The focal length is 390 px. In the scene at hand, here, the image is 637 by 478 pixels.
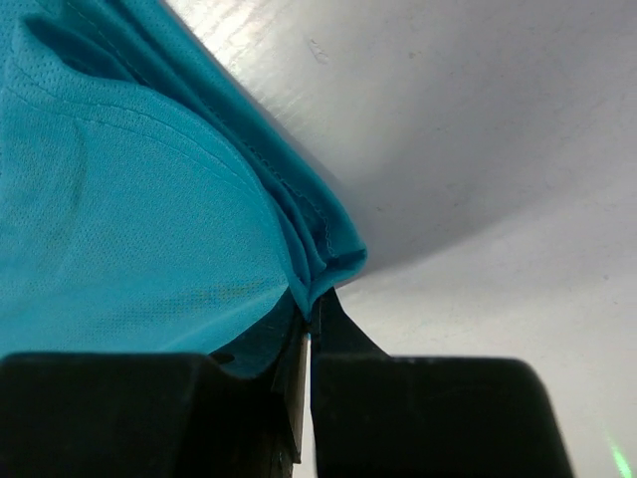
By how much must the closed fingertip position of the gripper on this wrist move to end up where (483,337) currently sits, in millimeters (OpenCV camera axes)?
(70, 23, 11)

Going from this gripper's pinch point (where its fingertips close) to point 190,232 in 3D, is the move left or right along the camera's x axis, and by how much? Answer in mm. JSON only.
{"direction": "left", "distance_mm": 43}

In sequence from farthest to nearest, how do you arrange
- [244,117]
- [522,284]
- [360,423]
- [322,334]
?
1. [522,284]
2. [244,117]
3. [322,334]
4. [360,423]

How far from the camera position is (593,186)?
0.116 metres

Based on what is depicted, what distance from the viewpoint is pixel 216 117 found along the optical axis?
11.4 cm

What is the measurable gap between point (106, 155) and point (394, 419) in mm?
126

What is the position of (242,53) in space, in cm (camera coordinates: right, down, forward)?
(-2.2, -4.9, 10.3)

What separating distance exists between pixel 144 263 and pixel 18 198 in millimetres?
46

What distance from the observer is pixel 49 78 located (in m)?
0.106

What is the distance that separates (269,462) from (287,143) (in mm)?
84

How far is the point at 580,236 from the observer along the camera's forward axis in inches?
4.98

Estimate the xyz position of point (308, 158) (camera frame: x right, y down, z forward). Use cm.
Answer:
(-0.6, -2.4, 11.9)

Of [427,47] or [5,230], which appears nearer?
[427,47]

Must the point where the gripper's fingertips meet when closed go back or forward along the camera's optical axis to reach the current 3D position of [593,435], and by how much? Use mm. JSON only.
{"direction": "forward", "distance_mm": 47}

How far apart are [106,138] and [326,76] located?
0.233 feet

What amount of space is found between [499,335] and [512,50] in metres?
0.109

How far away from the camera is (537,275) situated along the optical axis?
0.138m

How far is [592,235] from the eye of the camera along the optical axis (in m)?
0.126

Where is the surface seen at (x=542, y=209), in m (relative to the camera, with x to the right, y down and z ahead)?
(0.068, -0.009, 0.122)

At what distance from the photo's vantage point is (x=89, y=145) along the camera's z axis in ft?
0.398

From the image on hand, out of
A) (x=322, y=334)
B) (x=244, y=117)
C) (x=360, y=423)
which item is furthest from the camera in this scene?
(x=244, y=117)

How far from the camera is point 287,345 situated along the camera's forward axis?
8.3 centimetres

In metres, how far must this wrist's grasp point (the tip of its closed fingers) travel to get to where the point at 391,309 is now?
0.033

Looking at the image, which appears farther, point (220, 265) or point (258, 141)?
point (220, 265)

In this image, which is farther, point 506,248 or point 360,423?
point 506,248

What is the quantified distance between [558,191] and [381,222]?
55 mm

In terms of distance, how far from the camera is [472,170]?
0.117 meters
